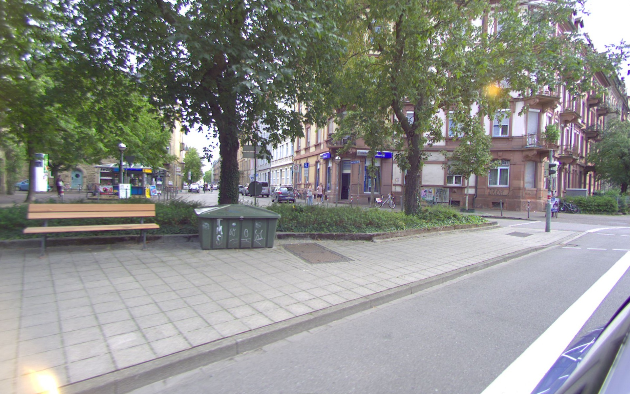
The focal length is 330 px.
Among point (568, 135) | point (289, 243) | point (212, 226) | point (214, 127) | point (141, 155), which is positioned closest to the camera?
point (212, 226)

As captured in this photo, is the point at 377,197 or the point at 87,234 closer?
the point at 87,234

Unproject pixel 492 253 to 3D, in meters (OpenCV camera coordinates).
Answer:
(4.34, 1.40, 7.80)

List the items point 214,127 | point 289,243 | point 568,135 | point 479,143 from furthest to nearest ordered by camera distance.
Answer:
1. point 568,135
2. point 479,143
3. point 214,127
4. point 289,243

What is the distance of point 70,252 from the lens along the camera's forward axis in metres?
5.75

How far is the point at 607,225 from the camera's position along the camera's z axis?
16.4m

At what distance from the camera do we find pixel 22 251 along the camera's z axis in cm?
565

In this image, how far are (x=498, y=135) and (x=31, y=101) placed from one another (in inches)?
1071

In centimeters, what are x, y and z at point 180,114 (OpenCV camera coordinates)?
(-370, -216, 929)

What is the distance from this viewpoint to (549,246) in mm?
9749

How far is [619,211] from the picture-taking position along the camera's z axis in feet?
83.1

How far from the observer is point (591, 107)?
36.9m

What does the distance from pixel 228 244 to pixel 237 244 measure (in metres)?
0.17

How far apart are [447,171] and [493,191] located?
364 centimetres

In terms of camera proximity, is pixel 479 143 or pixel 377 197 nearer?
pixel 479 143

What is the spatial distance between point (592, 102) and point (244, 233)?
44.9m

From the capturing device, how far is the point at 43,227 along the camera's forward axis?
21.1 feet

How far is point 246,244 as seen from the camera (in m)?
6.86

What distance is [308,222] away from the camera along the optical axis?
8750 millimetres

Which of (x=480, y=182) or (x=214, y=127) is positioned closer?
(x=214, y=127)

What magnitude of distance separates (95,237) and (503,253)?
9124 millimetres

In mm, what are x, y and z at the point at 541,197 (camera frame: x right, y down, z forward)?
(17580, 316, 24801)

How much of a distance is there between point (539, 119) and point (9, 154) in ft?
133
